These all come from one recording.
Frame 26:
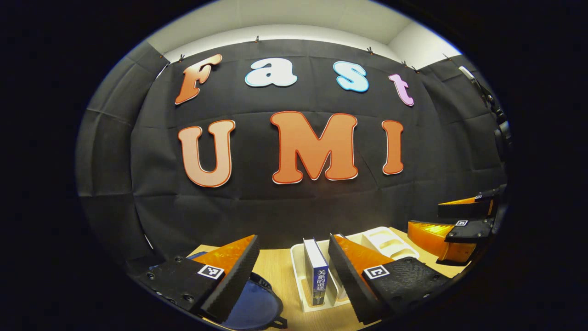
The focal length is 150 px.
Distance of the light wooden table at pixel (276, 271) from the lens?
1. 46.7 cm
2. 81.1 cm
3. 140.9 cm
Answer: 1.
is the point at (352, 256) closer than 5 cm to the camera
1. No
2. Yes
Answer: 1.
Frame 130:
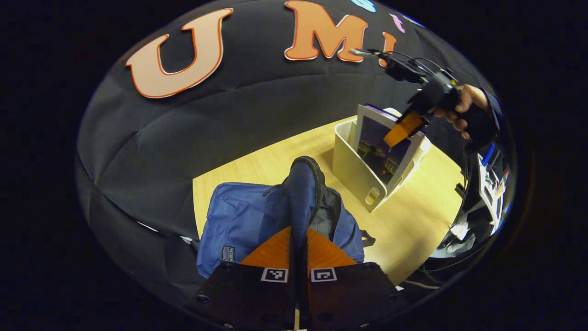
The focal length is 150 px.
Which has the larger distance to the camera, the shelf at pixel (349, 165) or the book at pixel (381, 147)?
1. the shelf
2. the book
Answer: 1.
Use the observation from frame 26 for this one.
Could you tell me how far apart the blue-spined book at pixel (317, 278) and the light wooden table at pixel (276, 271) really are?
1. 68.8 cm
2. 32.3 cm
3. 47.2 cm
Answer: 2.
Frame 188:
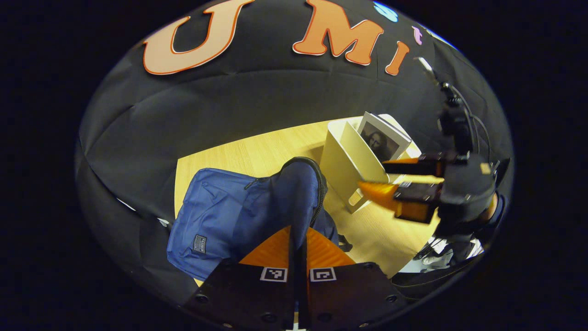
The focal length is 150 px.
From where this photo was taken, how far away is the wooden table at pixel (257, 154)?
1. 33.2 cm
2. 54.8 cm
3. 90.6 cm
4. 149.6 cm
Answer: 2.
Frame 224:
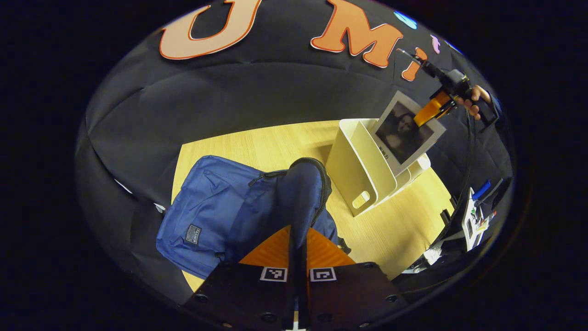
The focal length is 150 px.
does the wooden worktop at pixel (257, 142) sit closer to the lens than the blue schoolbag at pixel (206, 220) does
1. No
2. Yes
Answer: 1.
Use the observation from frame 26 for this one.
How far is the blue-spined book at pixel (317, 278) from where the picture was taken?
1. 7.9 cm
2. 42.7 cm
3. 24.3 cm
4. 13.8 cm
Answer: 3.
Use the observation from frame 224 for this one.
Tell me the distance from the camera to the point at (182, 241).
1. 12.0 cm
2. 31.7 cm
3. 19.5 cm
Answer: 3.
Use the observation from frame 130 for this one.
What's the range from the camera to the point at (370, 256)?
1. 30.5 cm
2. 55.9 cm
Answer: 1.
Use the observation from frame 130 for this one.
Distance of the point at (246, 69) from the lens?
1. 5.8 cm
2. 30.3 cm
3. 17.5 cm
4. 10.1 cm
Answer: 2.
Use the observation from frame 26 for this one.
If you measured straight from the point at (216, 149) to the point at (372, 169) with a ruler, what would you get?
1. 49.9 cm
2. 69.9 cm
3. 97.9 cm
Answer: 2.
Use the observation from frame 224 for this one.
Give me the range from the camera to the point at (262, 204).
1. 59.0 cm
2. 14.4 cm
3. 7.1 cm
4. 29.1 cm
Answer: 4.
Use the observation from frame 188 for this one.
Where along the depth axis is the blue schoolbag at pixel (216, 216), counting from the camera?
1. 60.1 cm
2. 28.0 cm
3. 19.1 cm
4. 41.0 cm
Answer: 2.
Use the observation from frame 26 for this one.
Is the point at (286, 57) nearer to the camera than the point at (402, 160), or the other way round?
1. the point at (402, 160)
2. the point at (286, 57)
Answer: 2.
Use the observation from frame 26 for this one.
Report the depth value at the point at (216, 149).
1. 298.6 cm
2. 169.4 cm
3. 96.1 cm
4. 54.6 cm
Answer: 4.
